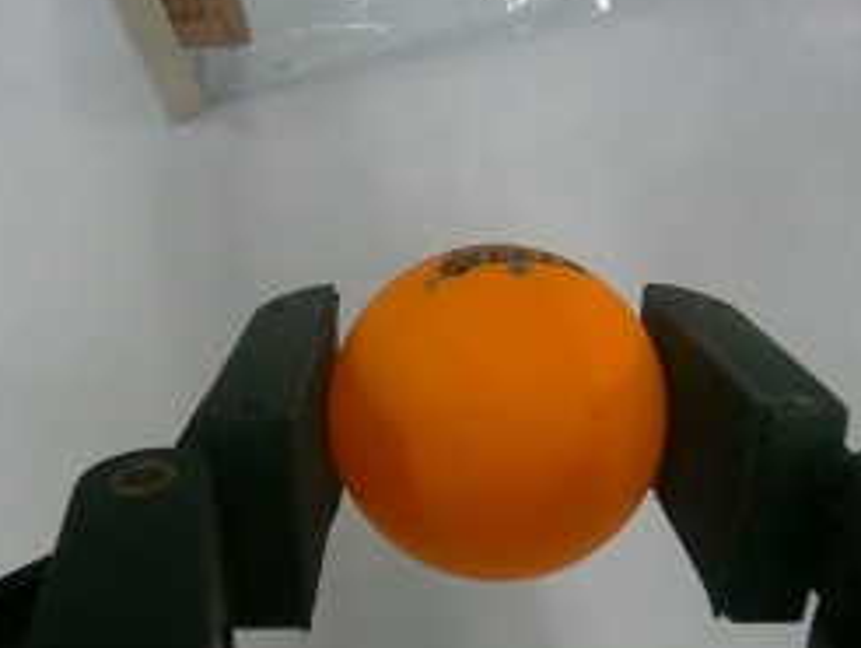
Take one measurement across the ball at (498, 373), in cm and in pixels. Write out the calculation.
True span: about 4.1 cm
Endpoints: (498, 246), (498, 579)
Apparent span = 579 - 246 = 333 px
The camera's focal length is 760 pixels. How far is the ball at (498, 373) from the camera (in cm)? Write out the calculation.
Distance = focal length * true span / apparent span = 760 * 4.1 / 333 = 9.4 cm
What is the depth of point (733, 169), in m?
0.203
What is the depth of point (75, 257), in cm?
21.6
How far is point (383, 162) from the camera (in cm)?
21.1
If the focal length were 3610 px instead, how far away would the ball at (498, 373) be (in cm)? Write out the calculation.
Distance = focal length * true span / apparent span = 3610 * 4.1 / 333 = 44.4 cm
